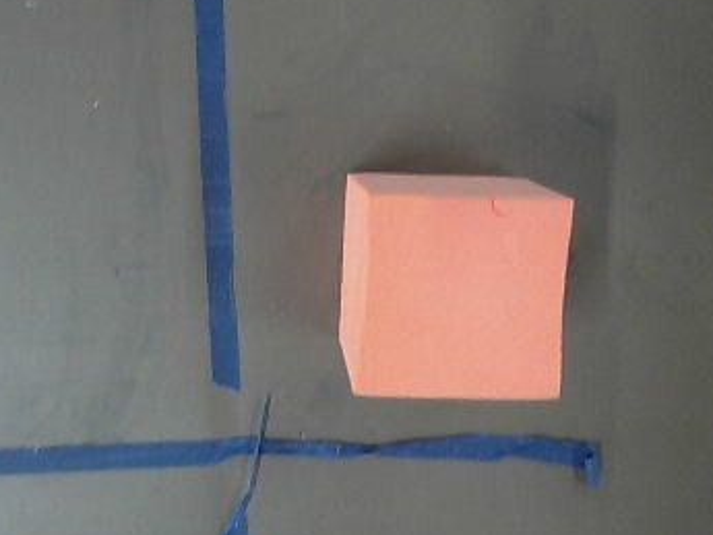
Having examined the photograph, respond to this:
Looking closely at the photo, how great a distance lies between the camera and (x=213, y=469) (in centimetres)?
34.4

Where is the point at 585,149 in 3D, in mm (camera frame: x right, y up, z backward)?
(78, 40, -333)

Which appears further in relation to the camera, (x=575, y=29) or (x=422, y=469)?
(x=422, y=469)

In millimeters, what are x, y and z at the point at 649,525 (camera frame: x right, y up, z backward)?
(107, -94, -363)

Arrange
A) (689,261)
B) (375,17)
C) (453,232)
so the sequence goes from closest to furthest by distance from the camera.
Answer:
(453,232), (375,17), (689,261)

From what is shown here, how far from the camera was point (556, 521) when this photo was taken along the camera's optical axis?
36.0 centimetres

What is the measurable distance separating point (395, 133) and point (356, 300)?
65mm

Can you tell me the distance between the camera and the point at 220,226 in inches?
12.87

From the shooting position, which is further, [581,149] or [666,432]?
[666,432]

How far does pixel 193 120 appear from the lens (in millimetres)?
319

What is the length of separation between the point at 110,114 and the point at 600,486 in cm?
21.9

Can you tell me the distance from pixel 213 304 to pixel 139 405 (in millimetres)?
45

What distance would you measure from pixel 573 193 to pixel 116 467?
187 millimetres

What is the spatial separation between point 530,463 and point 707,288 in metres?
0.088

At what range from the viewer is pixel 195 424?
340 millimetres

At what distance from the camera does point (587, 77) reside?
328 millimetres

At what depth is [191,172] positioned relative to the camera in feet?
1.057

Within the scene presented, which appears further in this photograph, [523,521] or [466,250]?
[523,521]

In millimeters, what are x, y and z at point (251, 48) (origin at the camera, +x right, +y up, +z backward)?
(-35, 73, -316)

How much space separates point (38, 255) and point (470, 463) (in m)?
0.170

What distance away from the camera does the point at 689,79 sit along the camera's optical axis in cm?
33.1

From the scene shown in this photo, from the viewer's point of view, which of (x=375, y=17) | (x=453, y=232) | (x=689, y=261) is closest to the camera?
(x=453, y=232)

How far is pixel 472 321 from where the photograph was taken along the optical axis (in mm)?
282
